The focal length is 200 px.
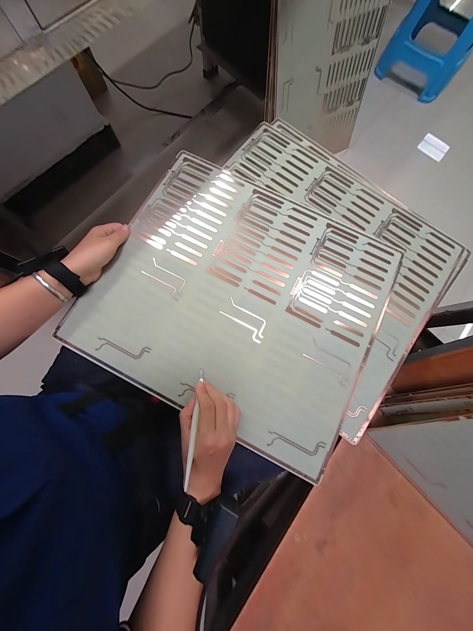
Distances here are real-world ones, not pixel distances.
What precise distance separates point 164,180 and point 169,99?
1.15m

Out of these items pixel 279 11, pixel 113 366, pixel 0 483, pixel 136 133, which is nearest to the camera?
pixel 0 483

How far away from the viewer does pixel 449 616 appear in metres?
0.39

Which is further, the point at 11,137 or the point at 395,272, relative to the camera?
the point at 11,137

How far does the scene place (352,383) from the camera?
0.34 metres

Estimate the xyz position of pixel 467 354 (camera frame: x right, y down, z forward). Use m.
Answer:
(0.427, 0.072, 0.379)

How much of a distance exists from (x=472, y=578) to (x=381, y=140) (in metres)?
1.65

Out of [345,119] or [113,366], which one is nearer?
[113,366]

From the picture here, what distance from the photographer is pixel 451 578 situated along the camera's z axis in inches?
16.06

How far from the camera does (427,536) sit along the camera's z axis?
42.9 cm

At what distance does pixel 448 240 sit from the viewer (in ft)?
1.32

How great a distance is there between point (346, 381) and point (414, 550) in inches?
16.49

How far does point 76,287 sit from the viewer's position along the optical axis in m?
0.33

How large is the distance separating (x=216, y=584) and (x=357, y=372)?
523 millimetres

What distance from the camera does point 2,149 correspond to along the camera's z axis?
631 mm

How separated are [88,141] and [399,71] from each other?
1.60 meters

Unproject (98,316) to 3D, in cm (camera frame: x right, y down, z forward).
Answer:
(-23.4, 0.2, 34.8)

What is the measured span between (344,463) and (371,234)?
48.1cm

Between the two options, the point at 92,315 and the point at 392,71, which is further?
the point at 392,71

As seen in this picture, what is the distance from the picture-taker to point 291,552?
0.37 m

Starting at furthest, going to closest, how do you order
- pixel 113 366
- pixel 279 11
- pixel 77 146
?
pixel 77 146, pixel 279 11, pixel 113 366

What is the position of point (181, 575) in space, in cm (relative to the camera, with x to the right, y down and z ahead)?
(-6.3, 29.5, 23.2)

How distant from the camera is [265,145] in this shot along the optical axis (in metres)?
0.43
